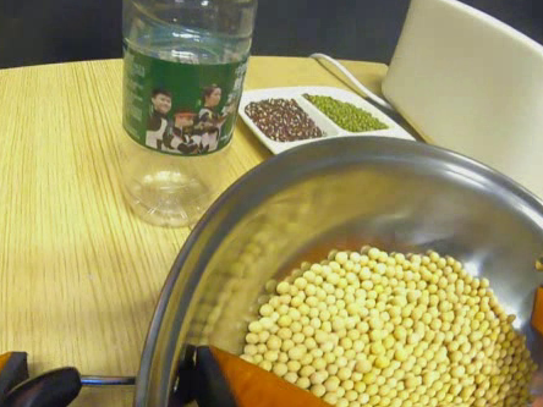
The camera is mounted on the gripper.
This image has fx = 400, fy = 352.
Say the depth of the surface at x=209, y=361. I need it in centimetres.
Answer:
13.0
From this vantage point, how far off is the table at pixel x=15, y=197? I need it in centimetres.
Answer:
20.3
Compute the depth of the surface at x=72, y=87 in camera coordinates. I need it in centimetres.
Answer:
31.4
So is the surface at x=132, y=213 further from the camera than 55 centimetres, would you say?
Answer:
no
